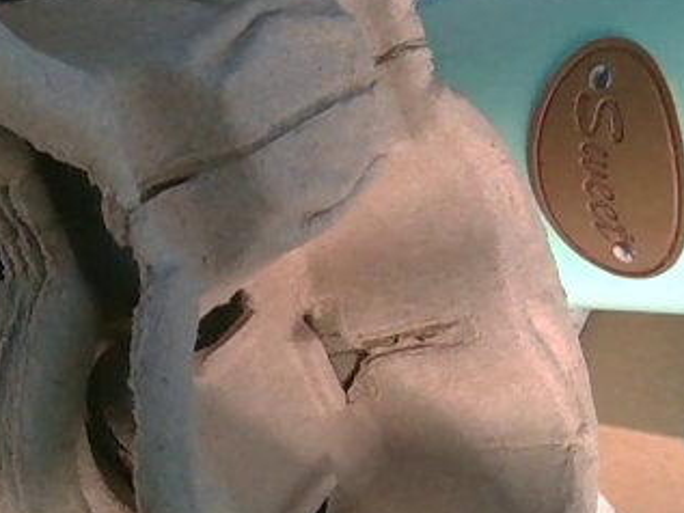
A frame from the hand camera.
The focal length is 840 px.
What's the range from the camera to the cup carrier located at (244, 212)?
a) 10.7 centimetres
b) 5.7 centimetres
a)
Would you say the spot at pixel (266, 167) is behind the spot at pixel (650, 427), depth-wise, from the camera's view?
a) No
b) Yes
a)
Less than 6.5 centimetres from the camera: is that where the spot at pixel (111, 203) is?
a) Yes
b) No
b)
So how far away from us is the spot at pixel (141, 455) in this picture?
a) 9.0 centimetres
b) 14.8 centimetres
a)
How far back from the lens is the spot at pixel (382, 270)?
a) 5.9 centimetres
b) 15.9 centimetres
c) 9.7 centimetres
b)
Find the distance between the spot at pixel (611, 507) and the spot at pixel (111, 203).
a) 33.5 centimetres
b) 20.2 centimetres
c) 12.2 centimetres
a)
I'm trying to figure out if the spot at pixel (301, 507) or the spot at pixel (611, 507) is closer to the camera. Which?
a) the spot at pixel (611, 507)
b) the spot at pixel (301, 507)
b)
